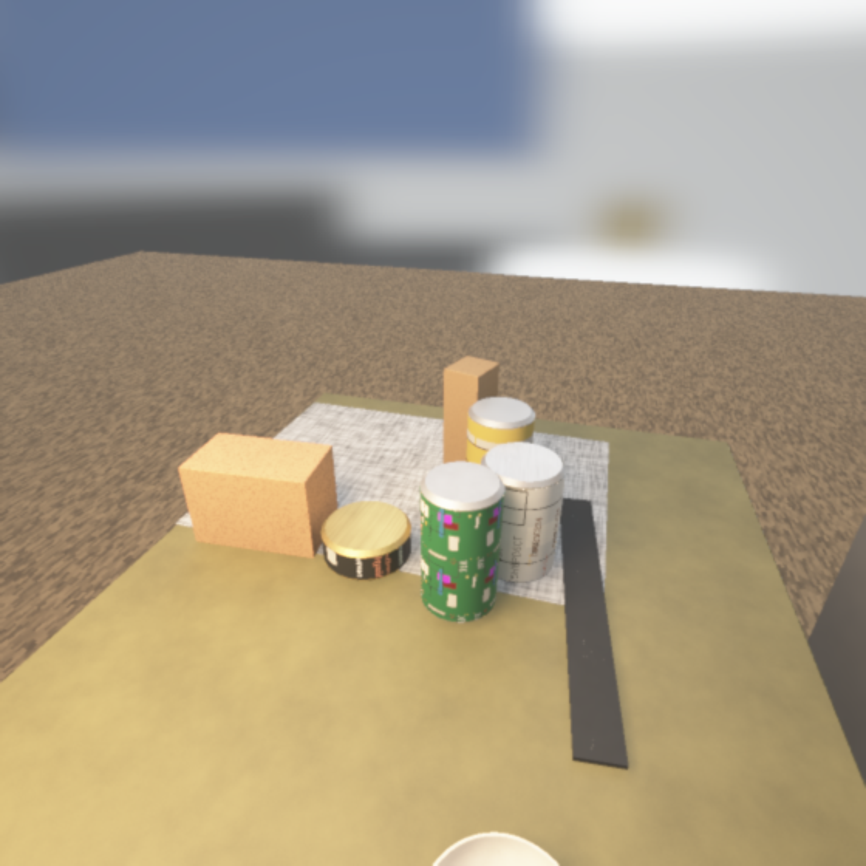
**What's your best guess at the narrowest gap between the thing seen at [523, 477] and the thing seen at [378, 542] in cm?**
About 6.2 cm

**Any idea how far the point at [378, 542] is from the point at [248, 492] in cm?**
About 12.9 cm

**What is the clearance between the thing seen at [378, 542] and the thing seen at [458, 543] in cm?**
About 2.8 cm

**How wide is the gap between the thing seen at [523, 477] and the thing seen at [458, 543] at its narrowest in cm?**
About 0.6 cm

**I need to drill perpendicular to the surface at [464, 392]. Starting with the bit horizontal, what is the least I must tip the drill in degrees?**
About 0 degrees

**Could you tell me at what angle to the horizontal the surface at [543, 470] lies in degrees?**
About 1 degree

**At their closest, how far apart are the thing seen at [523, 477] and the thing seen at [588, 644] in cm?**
About 0.8 cm

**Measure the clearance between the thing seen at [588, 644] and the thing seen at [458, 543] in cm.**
About 5.9 cm

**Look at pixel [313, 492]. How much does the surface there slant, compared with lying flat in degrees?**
About 89 degrees

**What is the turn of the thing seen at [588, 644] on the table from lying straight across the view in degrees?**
About 80 degrees

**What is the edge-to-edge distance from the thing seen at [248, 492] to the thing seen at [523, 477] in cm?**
About 15.2 cm

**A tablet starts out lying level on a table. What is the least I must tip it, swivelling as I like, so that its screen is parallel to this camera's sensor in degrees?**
About 62 degrees

